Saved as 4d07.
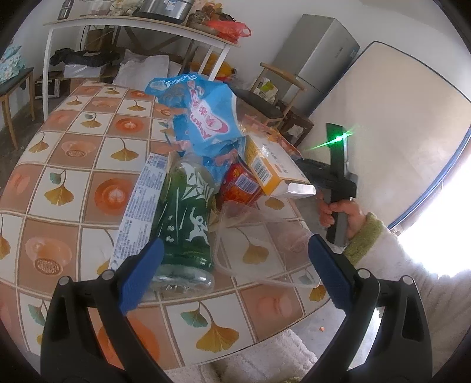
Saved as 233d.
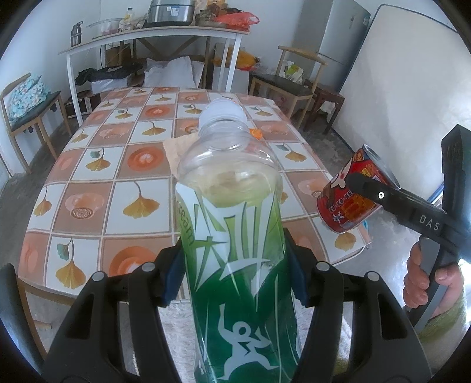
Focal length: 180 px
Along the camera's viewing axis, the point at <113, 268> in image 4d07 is 5 inches out.
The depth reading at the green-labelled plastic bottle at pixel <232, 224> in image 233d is 3 inches.
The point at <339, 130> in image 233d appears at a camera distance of 64 inches.
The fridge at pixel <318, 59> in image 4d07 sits 57 inches from the camera.
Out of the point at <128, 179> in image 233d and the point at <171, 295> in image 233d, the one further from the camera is the point at <128, 179> in image 233d.
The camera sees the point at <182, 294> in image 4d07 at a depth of 7 inches.
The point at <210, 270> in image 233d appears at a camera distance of 3 inches.
